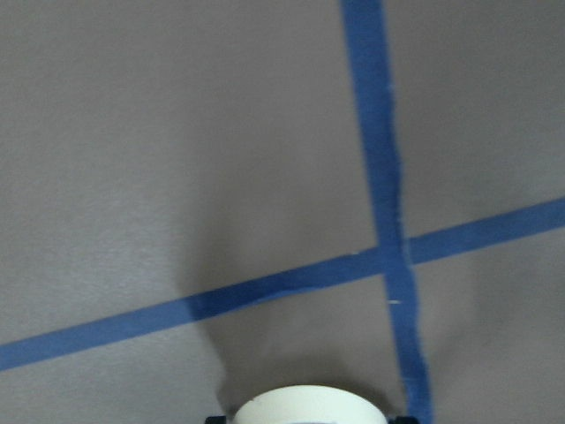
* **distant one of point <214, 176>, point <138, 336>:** Point <138, 336>
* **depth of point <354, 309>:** 15.0 centimeters
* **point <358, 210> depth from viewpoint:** 13.8 centimeters
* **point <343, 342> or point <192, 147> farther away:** Point <343, 342>
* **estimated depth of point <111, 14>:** 11.3 centimeters
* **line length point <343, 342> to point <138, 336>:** 7.8 centimeters
